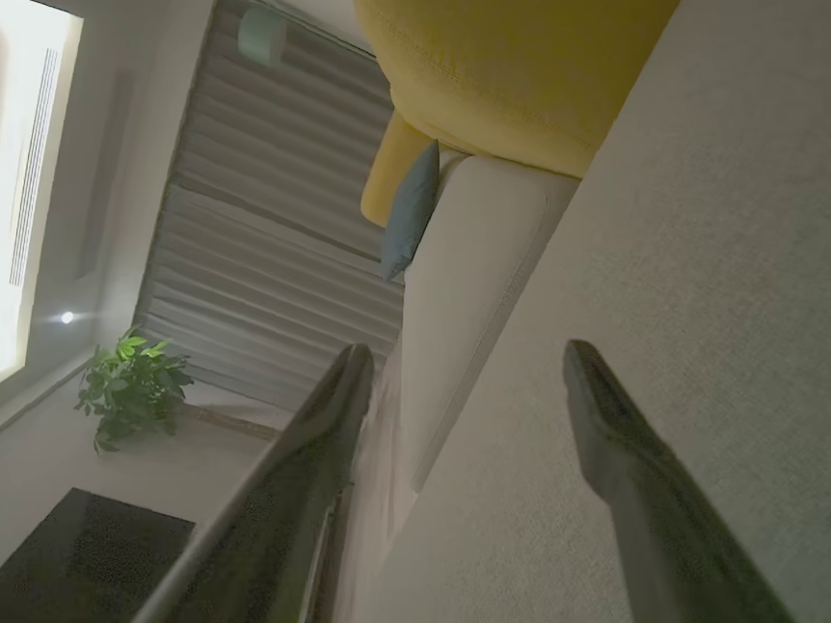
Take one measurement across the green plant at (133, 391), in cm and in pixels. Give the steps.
Physical size ~ 76.4 cm
Edge pixels: (111, 452), (152, 343)
Size in pixels = sqrt((152 - 111)**2 + (452 - 343)**2) = 116 px
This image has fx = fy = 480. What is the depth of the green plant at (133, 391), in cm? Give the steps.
Distance = focal length * physical size / size in pixels = 480 * 76.4 / 116 = 316.1 cm
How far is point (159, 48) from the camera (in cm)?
318.8
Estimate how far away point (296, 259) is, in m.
3.830
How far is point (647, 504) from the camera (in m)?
0.071
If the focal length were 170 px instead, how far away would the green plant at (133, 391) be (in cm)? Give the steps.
Distance = focal length * physical size / size in pixels = 170 * 76.4 / 116 = 112.0 cm
